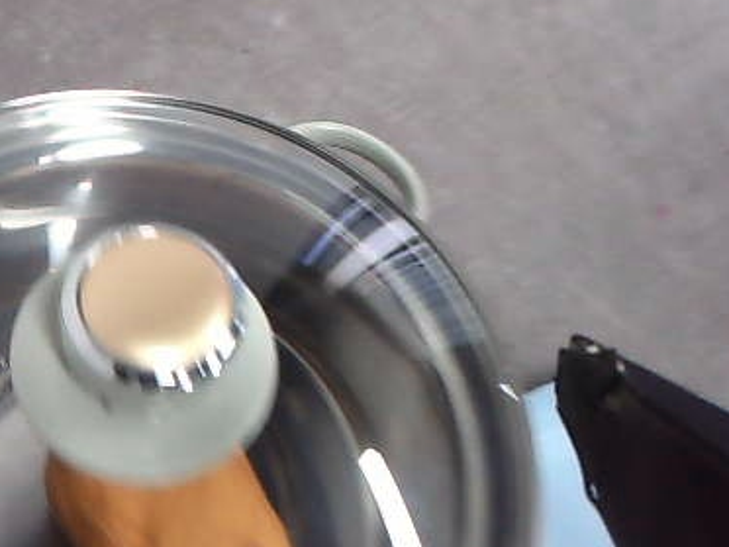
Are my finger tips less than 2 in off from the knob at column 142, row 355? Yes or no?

no

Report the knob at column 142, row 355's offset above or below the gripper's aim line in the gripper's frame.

down by 1.7 in

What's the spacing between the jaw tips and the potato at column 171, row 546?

6.7 in

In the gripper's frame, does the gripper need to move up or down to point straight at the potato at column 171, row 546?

down

